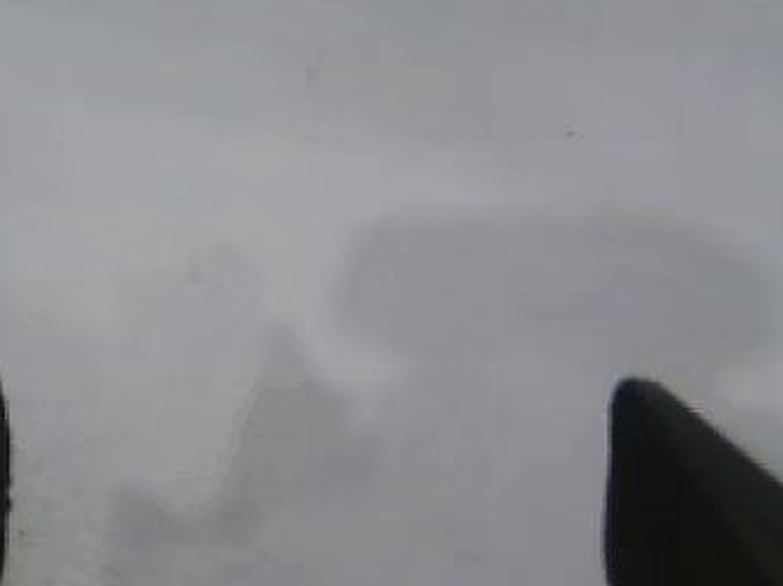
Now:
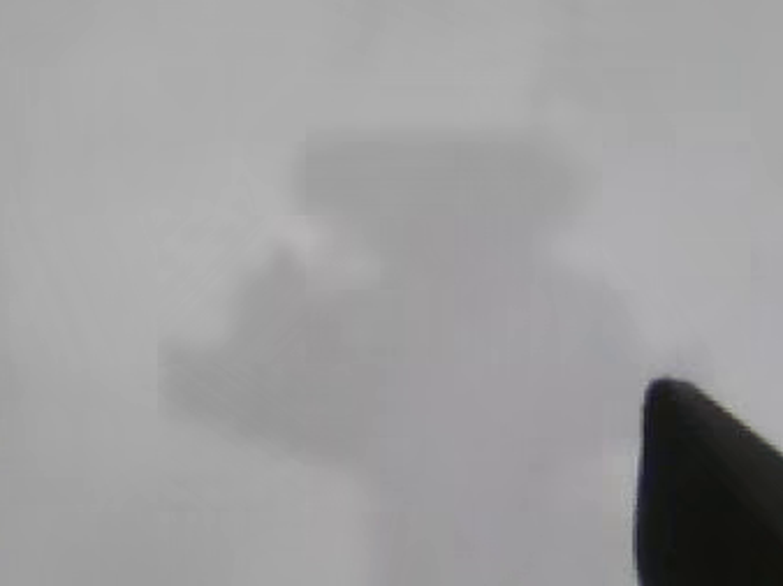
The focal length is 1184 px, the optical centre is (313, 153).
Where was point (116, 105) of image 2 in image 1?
out of view
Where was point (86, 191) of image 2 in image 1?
out of view
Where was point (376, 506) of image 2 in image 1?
out of view
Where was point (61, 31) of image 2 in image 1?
out of view
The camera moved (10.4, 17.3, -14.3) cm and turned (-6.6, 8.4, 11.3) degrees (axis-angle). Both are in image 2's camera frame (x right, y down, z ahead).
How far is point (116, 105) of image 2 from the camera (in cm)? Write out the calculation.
In image 1: out of view, so can't triangulate
Depth by eye ≈ 39.1 cm
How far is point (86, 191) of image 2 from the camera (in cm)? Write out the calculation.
In image 1: out of view, so can't triangulate
Depth by eye ≈ 38.9 cm
